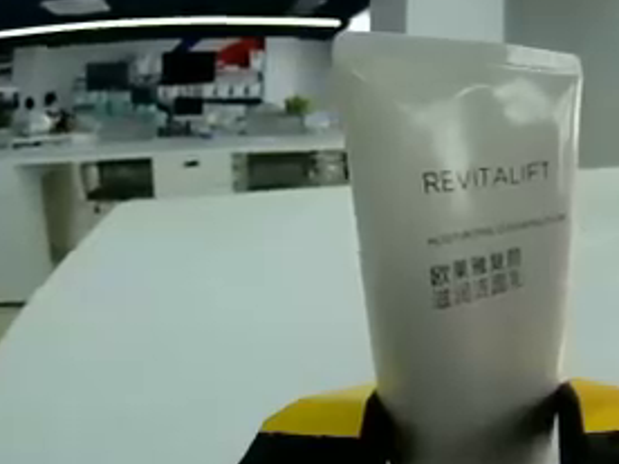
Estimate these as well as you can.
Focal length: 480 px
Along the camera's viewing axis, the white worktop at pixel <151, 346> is 36 centimetres out.
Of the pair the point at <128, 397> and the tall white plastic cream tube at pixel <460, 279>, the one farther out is the point at <128, 397>.
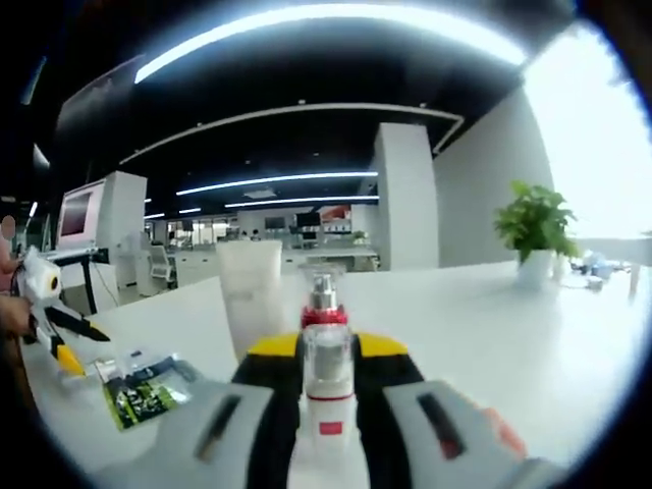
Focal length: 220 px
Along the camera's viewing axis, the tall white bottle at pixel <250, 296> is 17 centimetres out.
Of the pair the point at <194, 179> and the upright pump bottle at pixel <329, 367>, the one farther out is the point at <194, 179>.
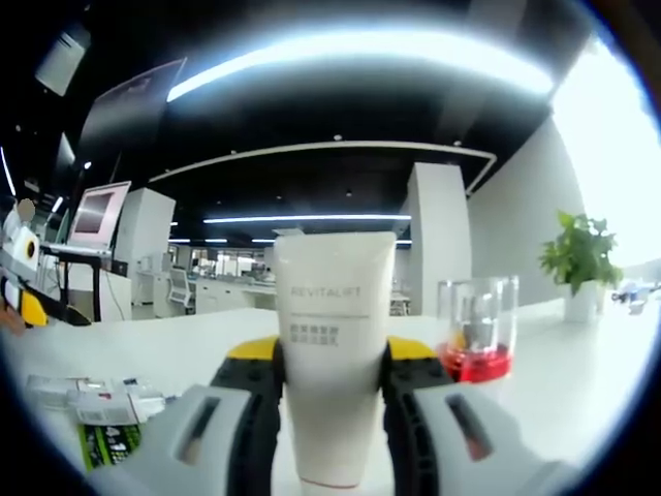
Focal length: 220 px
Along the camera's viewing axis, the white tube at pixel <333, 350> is 9 centimetres out.
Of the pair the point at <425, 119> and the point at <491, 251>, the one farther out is the point at <491, 251>.
